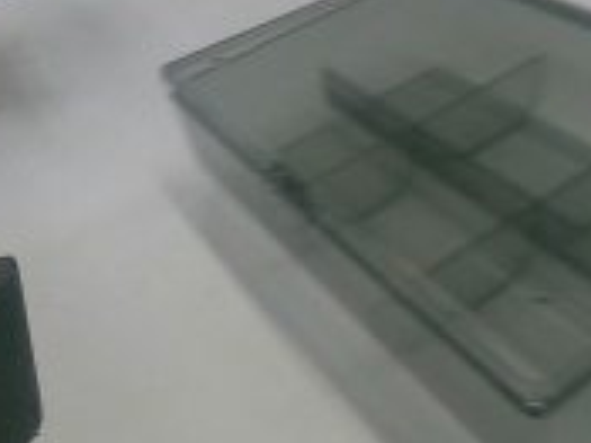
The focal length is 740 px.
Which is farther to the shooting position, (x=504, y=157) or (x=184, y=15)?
(x=184, y=15)

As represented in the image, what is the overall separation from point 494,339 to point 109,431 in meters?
0.115

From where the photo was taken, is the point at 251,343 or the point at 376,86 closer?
the point at 251,343

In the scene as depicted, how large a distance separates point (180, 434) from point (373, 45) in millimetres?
148

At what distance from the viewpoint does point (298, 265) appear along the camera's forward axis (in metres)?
0.248

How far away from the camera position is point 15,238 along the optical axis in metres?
0.296

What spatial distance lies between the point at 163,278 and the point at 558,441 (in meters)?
0.143

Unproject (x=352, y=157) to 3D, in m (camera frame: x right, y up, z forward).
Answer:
(0.022, 0.024, 0.279)

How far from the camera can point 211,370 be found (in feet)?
0.731

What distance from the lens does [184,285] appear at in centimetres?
25.4

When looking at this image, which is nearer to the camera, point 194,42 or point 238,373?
point 238,373

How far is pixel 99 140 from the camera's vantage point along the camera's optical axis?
339mm

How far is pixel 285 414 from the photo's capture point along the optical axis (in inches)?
8.04

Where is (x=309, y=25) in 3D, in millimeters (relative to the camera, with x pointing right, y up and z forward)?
(6, 70, 271)

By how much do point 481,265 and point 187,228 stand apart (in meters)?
0.111

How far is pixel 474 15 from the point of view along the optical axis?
0.265m

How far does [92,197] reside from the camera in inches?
12.08

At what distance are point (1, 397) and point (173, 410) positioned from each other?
138 millimetres

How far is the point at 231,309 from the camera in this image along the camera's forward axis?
24.1cm

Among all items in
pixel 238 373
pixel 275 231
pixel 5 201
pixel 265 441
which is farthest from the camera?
pixel 5 201

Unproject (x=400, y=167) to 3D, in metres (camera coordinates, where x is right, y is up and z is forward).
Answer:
(0.039, 0.020, 0.271)

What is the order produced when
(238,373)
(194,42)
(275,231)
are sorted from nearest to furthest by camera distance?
(238,373) → (275,231) → (194,42)

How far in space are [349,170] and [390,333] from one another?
0.088 meters
